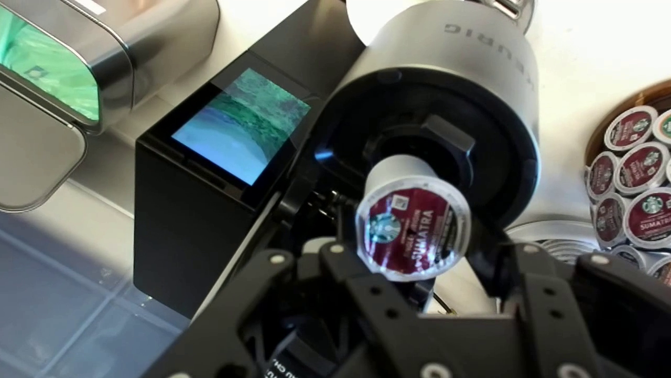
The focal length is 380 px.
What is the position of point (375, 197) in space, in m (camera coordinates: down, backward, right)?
(0.003, -0.155, 0.015)

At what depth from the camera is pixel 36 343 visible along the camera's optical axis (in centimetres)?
43.1

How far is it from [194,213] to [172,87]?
425mm

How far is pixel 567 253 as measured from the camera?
0.531 metres

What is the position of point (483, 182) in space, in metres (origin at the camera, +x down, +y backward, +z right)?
(-0.004, -0.204, 0.077)

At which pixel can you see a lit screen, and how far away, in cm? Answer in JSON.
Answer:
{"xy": [241, 126], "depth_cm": 25.5}

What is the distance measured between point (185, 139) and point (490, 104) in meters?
0.171

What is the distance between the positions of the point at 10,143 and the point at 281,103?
0.335 m

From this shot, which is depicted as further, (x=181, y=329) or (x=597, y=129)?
(x=181, y=329)

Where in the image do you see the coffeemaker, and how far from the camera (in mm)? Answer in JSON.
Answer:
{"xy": [456, 46], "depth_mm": 182}

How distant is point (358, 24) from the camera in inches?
11.98

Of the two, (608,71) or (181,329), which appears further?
(181,329)

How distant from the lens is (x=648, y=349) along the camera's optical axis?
100 mm

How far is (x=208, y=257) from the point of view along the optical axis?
11.03 inches

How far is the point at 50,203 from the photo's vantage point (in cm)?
52.1

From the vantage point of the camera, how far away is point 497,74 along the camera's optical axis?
175mm

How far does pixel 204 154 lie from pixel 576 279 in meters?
0.198

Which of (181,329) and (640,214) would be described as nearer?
(640,214)

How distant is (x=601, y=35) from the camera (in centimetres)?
39.1
